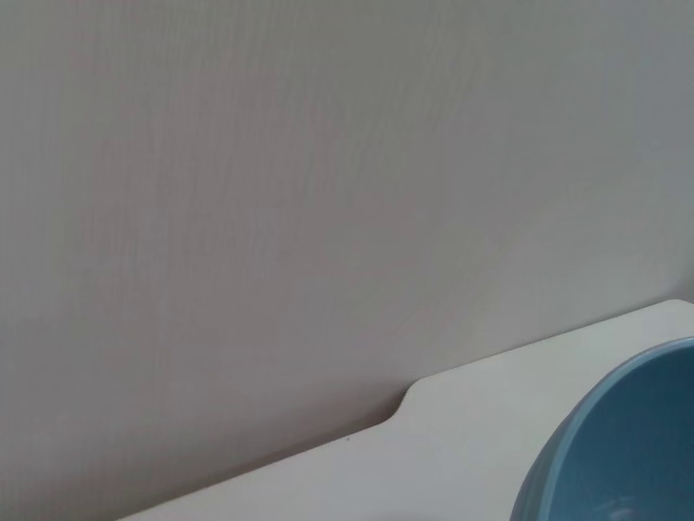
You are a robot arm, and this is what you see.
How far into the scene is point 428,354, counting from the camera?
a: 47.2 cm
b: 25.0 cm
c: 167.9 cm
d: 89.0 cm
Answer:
a
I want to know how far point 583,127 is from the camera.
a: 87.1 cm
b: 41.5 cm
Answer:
b
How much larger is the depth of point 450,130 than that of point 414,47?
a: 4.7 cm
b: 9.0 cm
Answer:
a
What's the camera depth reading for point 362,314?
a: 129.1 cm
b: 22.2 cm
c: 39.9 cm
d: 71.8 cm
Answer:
c
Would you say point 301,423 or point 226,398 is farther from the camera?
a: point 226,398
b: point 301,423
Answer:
b
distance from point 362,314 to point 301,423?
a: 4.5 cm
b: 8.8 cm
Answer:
b
